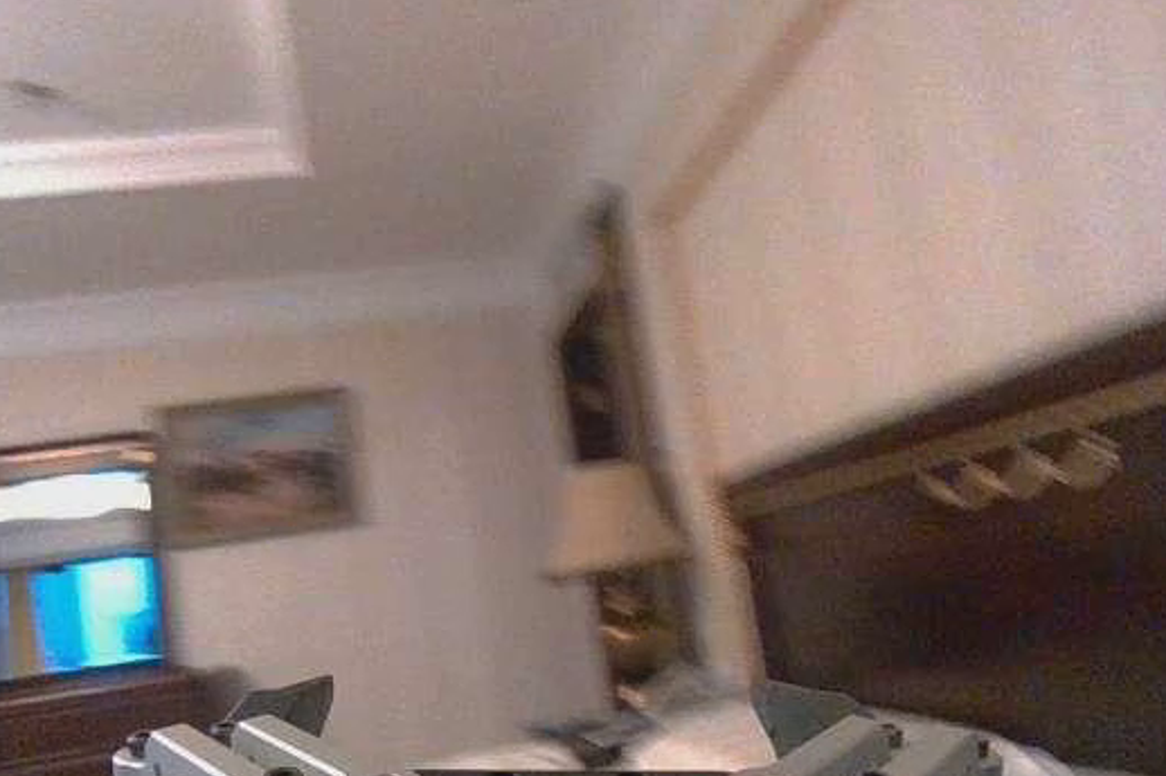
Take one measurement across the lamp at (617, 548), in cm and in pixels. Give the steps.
Real size ≈ 53.8 cm
Endpoints: (603, 646), (630, 463)
Size in the image = √((630 - 603)² + (646 - 463)²) = 185 px
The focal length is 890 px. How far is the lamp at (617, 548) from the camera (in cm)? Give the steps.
Depth = focal length · real size / size in the image = 890 · 53.8 / 185 = 258.8 cm
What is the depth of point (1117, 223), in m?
1.067
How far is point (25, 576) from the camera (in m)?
3.472
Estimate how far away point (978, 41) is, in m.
1.249
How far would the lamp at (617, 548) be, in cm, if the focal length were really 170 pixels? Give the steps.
Depth = focal length · real size / size in the image = 170 · 53.8 / 185 = 49.4 cm
